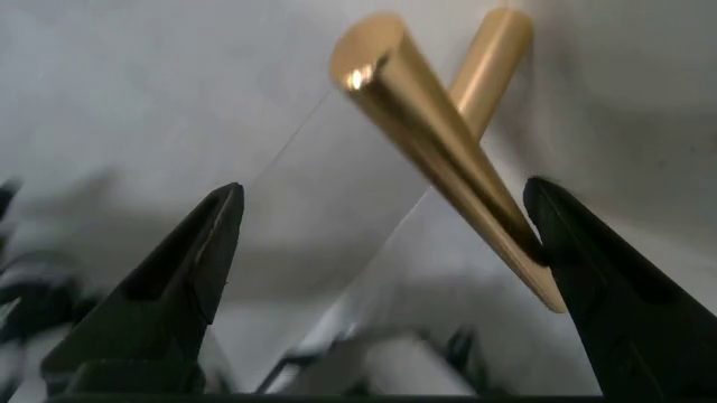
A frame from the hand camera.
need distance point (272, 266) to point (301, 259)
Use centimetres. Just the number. 6.4
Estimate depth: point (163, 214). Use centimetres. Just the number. 58.6
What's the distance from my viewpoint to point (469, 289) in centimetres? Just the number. 74.4
